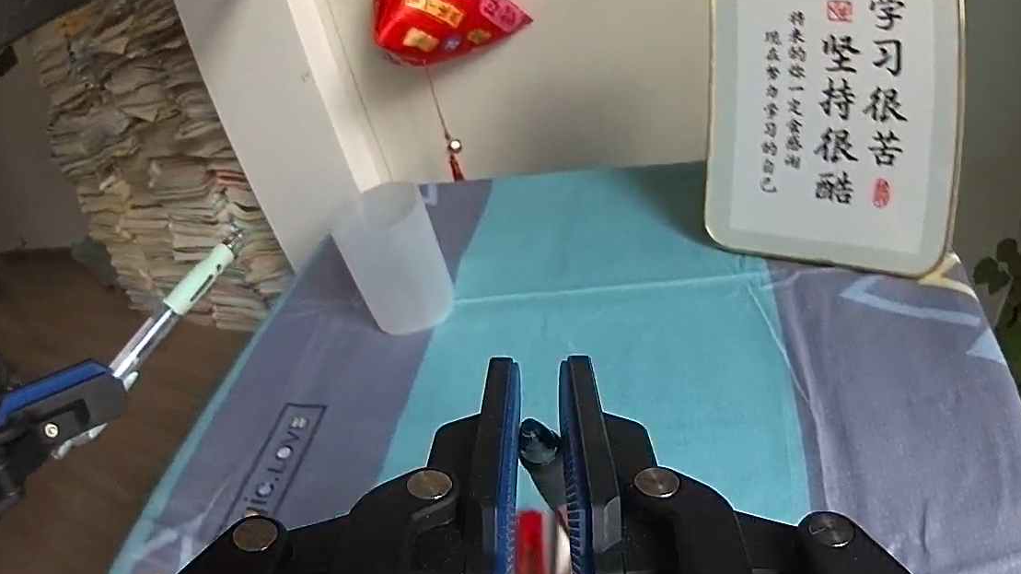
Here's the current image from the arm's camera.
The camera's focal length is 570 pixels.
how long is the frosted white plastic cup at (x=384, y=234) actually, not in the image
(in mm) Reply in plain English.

The length of the frosted white plastic cup at (x=384, y=234) is about 114 mm.

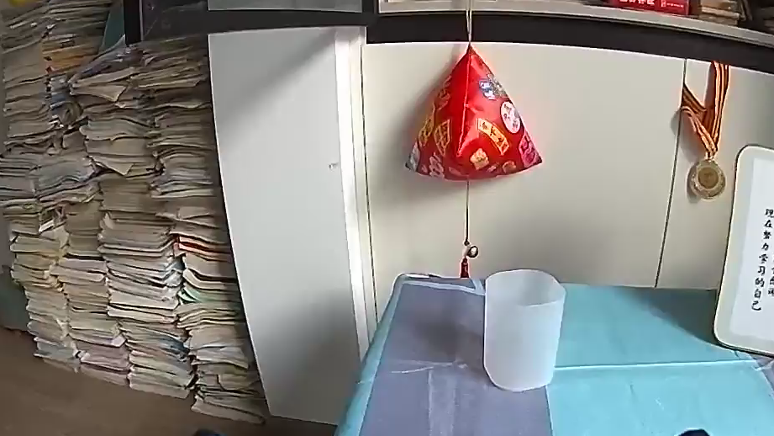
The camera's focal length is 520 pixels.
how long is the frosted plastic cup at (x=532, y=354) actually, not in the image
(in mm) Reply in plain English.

The length of the frosted plastic cup at (x=532, y=354) is about 115 mm.

